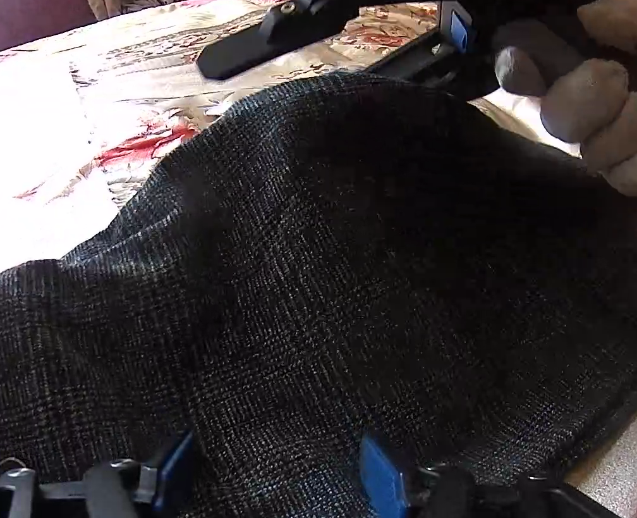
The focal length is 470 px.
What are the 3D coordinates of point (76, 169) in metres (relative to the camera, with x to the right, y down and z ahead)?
(-0.197, -0.081, 0.351)

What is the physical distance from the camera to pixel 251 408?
6.26 inches

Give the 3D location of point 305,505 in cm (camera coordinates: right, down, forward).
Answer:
(-0.3, 7.5, 13.1)

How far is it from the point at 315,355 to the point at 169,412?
5.7 centimetres

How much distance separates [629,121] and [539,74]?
1.42 inches

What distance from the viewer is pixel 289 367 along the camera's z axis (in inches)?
6.57

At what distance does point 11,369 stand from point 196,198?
0.101 meters

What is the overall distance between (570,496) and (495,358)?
3.92 inches

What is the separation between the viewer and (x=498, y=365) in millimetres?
172

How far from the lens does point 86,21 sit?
1.731m

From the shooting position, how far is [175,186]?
19.6cm

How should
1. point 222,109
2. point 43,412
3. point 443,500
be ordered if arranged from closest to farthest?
point 443,500 < point 43,412 < point 222,109

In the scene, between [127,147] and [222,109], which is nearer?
[127,147]

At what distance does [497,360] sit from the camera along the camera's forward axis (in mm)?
173

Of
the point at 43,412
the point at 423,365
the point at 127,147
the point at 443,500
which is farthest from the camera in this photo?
the point at 127,147

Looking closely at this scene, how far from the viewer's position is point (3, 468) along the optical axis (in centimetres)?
12.5

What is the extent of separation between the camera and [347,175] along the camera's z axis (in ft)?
0.622

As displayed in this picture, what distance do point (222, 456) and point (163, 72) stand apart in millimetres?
549

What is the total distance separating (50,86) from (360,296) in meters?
0.597

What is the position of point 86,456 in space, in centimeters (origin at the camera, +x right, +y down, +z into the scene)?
(-7.9, 6.6, 13.6)

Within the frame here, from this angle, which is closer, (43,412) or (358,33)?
(43,412)

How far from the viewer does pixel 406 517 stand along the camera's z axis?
85mm

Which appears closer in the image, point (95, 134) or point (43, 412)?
point (43, 412)
